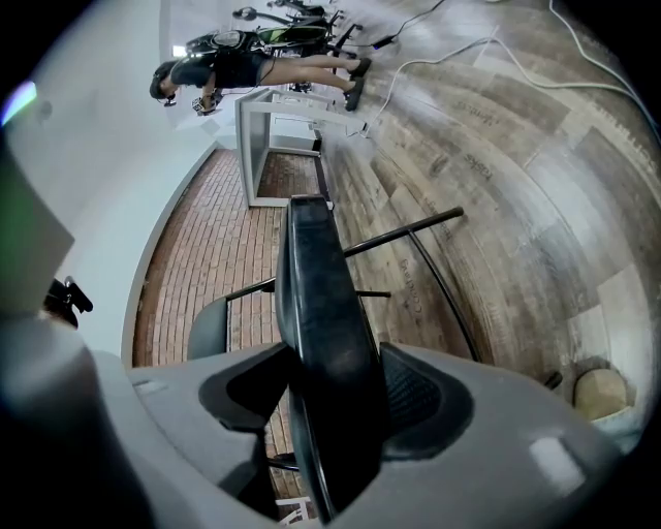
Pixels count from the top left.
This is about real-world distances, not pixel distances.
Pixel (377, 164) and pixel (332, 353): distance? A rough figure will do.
Straight line: 87 centimeters.
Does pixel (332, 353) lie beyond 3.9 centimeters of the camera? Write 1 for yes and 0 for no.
1
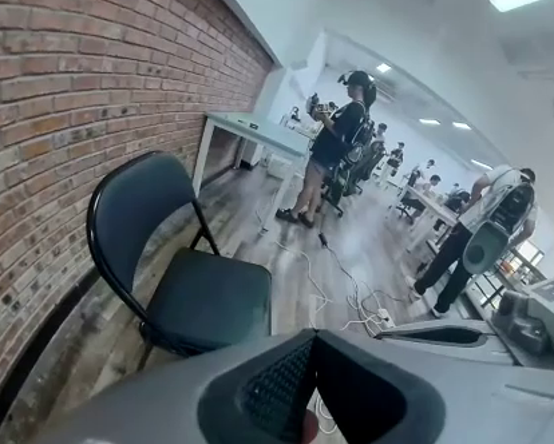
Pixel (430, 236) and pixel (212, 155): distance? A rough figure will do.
Straight line: 403 centimeters.
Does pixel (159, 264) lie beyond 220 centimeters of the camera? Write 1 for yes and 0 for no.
0
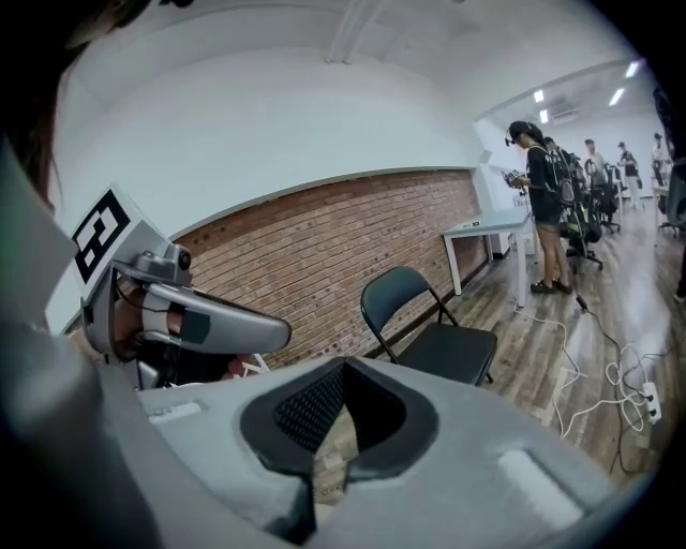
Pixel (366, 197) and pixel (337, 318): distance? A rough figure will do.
Straight line: 95 centimeters.
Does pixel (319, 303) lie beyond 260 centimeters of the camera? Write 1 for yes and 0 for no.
0
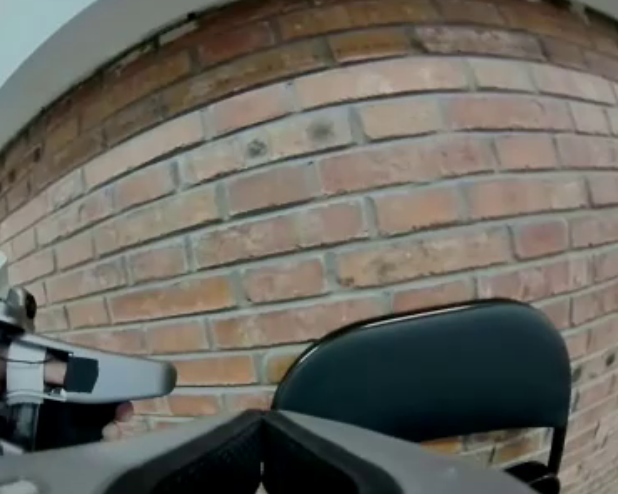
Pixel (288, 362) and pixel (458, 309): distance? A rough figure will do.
Straight line: 23 centimeters.
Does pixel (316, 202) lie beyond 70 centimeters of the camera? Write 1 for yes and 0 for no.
0
